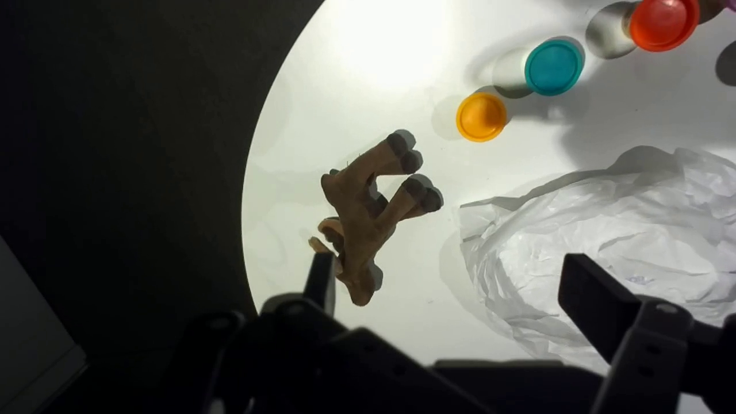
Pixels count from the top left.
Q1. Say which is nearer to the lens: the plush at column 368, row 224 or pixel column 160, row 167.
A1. plush at column 368, row 224

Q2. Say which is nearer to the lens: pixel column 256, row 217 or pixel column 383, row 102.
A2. pixel column 383, row 102

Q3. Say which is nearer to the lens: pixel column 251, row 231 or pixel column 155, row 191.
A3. pixel column 251, row 231

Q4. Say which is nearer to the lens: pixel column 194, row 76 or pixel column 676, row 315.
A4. pixel column 676, row 315

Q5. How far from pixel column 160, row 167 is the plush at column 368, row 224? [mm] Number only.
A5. 1337

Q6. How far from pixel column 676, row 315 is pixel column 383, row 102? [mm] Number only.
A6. 432

